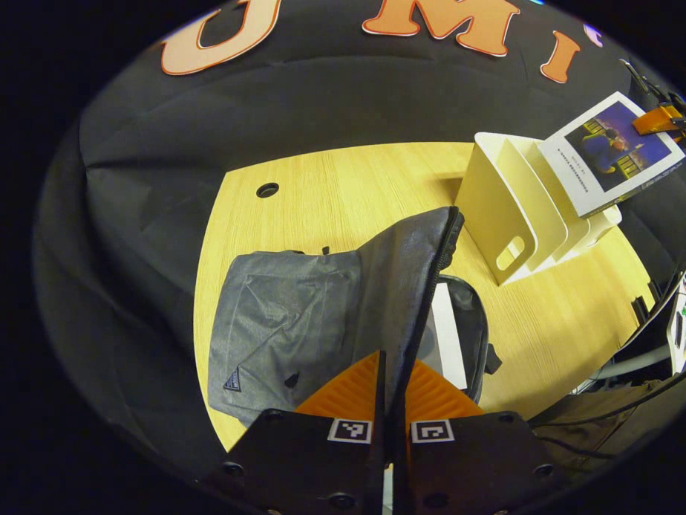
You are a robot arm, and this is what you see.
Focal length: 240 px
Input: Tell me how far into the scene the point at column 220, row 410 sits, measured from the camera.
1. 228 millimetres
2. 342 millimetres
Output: 1. 228 millimetres
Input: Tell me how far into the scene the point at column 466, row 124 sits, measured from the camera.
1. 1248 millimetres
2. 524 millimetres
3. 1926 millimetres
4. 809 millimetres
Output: 2. 524 millimetres
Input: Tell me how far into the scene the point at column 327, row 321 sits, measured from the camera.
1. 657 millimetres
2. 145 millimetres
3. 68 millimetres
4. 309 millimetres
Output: 4. 309 millimetres
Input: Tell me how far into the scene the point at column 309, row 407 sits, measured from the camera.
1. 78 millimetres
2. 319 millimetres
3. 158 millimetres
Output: 1. 78 millimetres
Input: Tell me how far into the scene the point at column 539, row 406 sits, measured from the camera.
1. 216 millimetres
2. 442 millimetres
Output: 1. 216 millimetres
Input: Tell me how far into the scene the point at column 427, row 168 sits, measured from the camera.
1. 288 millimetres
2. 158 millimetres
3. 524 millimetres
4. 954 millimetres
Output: 3. 524 millimetres
